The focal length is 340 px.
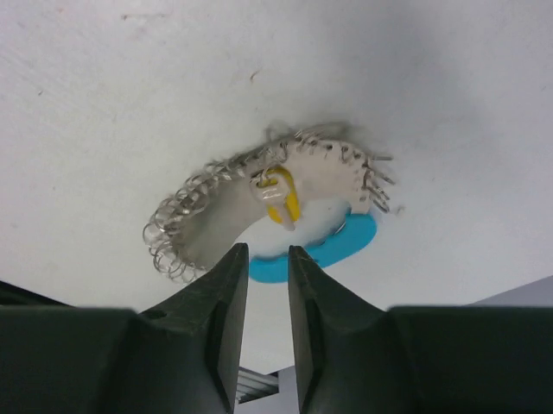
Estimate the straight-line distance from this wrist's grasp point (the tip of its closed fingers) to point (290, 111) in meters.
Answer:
0.085

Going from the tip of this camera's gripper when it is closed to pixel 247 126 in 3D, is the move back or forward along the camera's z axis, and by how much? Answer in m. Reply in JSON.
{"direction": "forward", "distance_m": 0.050}

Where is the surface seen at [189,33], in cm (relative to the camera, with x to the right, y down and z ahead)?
(-4.1, -8.3, 16.1)

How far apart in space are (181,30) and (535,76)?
0.606 ft

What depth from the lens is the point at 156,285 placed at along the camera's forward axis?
32.9cm

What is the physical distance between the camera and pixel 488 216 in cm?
26.0

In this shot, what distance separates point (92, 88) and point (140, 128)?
32 millimetres

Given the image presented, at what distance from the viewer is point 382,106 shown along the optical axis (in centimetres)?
19.1

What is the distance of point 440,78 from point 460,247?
0.165 meters

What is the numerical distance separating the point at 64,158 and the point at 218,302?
0.620 ft

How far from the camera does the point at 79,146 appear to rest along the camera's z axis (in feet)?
0.684

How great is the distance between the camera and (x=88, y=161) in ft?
0.712

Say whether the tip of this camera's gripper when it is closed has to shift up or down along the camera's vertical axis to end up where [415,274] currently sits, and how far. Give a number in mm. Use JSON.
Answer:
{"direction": "down", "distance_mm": 46}

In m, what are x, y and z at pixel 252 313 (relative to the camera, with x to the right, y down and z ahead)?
(-0.024, 0.118, 0.372)

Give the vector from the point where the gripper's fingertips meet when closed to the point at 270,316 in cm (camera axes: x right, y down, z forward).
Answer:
(-0.2, 10.4, 22.9)

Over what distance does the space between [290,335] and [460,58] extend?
34.6cm

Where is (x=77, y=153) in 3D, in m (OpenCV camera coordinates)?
(-0.124, -0.033, 0.212)

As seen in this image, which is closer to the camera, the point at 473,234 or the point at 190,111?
the point at 190,111

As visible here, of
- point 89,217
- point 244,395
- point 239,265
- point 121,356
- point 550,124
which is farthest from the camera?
point 244,395

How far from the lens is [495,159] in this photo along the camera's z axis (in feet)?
0.720

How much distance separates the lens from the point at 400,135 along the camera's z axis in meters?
0.205

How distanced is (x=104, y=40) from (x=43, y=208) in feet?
0.485

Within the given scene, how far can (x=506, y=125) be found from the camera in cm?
20.1

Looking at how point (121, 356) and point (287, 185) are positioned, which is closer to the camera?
point (121, 356)

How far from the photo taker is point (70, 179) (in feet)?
0.748

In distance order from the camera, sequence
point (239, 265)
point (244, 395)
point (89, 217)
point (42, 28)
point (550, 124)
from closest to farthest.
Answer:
1. point (239, 265)
2. point (42, 28)
3. point (550, 124)
4. point (89, 217)
5. point (244, 395)

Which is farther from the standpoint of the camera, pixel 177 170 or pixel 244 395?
pixel 244 395
